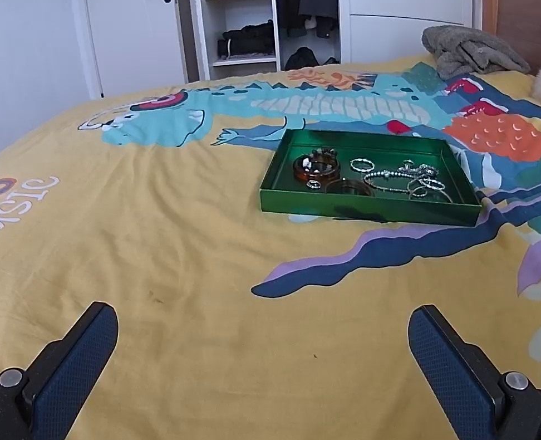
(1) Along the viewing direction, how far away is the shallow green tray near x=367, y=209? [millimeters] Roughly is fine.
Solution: 426 millimetres
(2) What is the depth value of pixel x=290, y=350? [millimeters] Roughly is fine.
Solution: 290 millimetres
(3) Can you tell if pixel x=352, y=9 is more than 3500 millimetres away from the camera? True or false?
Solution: False
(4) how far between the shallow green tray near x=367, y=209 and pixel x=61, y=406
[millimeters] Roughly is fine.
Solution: 405 millimetres
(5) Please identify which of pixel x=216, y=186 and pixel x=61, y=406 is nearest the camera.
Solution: Pixel x=61, y=406
